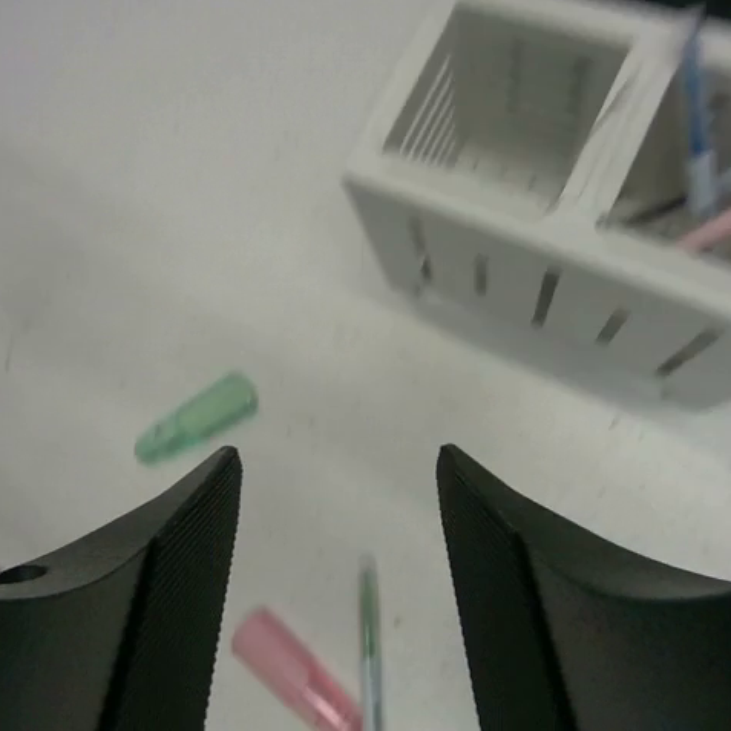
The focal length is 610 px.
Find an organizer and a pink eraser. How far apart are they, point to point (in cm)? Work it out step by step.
Organizer: at (524, 132), depth ≈ 31.2 cm
Pink eraser: at (265, 645), depth ≈ 33.5 cm
Gap across the image ≈ 31.0 cm
Depth gap = 33.5 - 31.2 = 2.3 cm
Total distance = √(gap across the image² + depth gap²) = √(31.0² + 2.3²) = 31.1 cm
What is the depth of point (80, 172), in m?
0.445
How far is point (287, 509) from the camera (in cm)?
35.8
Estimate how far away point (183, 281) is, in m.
0.406
